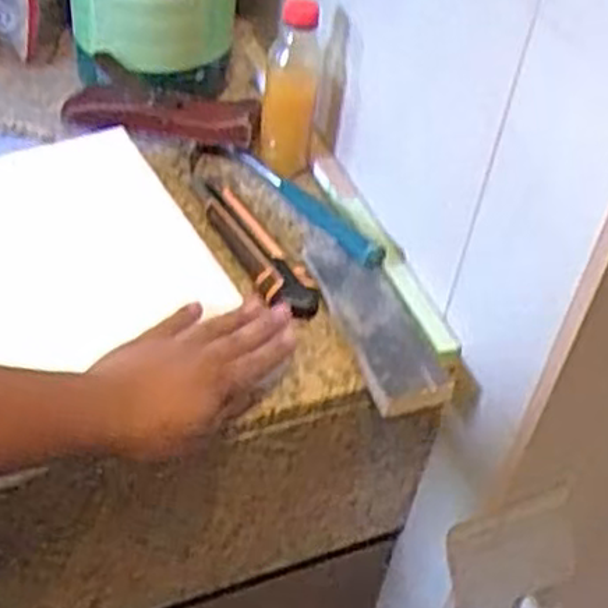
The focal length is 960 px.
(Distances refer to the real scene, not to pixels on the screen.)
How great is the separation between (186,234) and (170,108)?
0.18 m

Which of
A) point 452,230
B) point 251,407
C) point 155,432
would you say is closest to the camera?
point 155,432

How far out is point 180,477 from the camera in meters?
0.76

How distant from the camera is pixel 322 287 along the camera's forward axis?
82.2 centimetres

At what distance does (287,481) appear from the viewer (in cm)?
82.9

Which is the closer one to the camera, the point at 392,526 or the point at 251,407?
the point at 251,407

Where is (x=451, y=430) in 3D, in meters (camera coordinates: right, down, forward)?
(0.127, 0.109, 0.833)

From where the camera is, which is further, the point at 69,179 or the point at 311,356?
the point at 69,179

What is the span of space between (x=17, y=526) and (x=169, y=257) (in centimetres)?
27.2

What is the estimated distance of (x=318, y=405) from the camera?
76.3 centimetres

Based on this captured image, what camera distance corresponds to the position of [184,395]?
0.65m

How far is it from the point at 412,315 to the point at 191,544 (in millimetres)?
273

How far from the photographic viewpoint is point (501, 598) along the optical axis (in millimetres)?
855

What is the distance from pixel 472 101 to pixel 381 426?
391mm

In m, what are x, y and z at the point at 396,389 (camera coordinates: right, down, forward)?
(0.072, 0.066, 0.746)

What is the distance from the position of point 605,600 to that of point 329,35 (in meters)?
1.02

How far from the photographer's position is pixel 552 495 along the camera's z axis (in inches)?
32.67

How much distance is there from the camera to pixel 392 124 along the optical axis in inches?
44.84

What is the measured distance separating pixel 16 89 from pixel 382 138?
1.415 feet

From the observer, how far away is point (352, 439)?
2.679ft

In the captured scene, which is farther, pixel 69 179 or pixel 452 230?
pixel 452 230

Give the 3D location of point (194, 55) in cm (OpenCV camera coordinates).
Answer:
(-11.4, -26.0, 99.1)

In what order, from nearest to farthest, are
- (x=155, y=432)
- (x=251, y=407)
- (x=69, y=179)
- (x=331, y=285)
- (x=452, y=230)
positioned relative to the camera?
(x=155, y=432) < (x=251, y=407) < (x=331, y=285) < (x=69, y=179) < (x=452, y=230)
